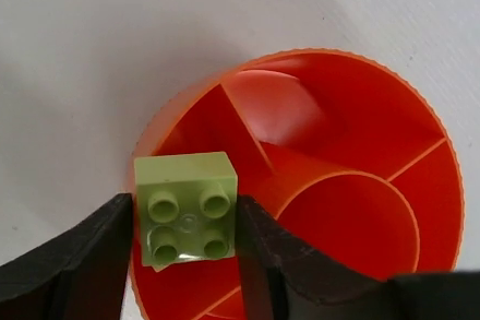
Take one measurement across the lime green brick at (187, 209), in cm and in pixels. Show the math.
True span ~ 3.6 cm
Opposite edges: (184, 155), (191, 260)
Span in the image = sqrt((191 - 184)**2 + (260 - 155)**2) = 105 px
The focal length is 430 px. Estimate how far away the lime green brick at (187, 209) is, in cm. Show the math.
Distance = focal length * true span / span in the image = 430 * 3.6 / 105 = 14.7 cm
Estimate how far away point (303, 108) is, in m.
0.25
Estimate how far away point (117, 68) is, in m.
0.24
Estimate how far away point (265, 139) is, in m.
0.25
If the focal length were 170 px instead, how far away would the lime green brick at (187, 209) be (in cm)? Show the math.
Distance = focal length * true span / span in the image = 170 * 3.6 / 105 = 5.8 cm
